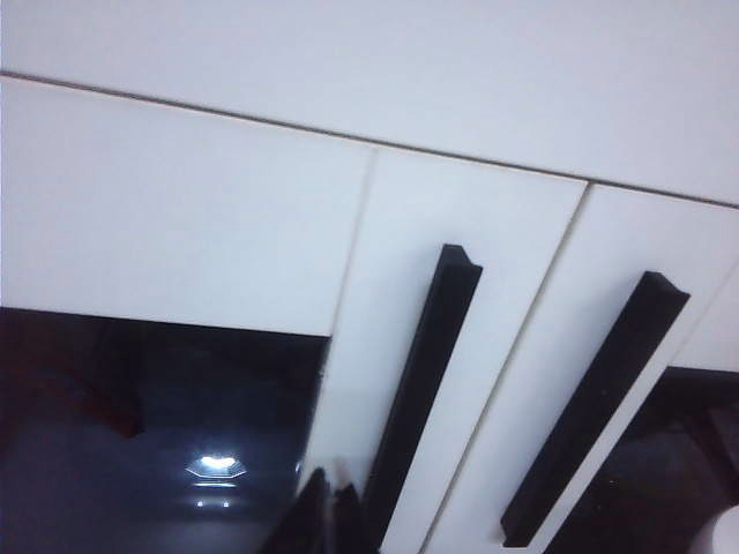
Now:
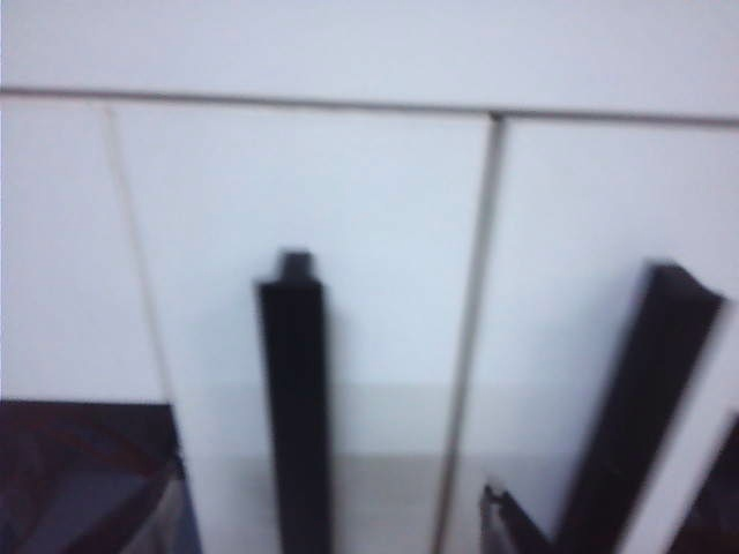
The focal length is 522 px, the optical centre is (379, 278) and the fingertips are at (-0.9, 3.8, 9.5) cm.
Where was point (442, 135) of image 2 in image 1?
[558, 189]
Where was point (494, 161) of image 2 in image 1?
[580, 207]
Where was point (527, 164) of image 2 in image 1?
[597, 211]
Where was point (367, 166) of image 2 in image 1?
[512, 200]
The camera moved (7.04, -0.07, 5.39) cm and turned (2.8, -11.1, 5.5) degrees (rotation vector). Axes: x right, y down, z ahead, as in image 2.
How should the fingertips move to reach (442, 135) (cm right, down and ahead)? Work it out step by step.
Same point in image 1: (558, 189)
Lens distortion: small
Without the rotation = (558, 189) rotated by (-2.8, 11.1, -5.5) degrees = (669, 185)
Disparity in x = 669 - 442 = 227 px
Pixels from centre = 669 - 379 = 290 px
Depth = (focal length * move right - pixels from centre * move ahead) / disparity = (522 * 7.04 - 290 * 5.39) / 227 = (3674.88 - 1563.1) / 227 = 2111.78 / 227 = 9.3 cm
Right of the camera = (x - centre x) * depth / focal length = (442 - 379) * 9.3 / 522 = 1.1 cm
Down from the camera = (y - centre y) * depth / focal length = (135 - 278) * 9.3 / 522 = -2.5 cm
Offset = (right, down, depth) - fingertips = (1.1, -2.5, 9.3) - (-0.9, 3.8, 9.5) = (2.0, -6.3, -0.2) cm
Would the fingertips close on that exact spot? no
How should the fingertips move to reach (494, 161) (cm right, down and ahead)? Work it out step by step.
Same point in image 1: (580, 207)
Lens distortion: small
Without the rotation = (580, 207) rotated by (-2.8, 11.1, -5.5) degrees = (698, 201)
Disparity in x = 698 - 494 = 204 px
Pixels from centre = 698 - 379 = 319 px
Depth = (focal length * move right - pixels from centre * move ahead) / disparity = (522 * 7.04 - 319 * 5.39) / 204 = (3674.88 - 1719.41) / 204 = 1955.47 / 204 = 9.6 cm
Right of the camera = (x - centre x) * depth / focal length = (494 - 379) * 9.6 / 522 = 2.1 cm
Down from the camera = (y - centre y) * depth / focal length = (161 - 278) * 9.6 / 522 = -2.2 cm
Offset = (right, down, depth) - fingertips = (2.1, -2.2, 9.6) - (-0.9, 3.8, 9.5) = (3.0, -6.0, 0.1) cm
Would the fingertips close on that exact spot? no
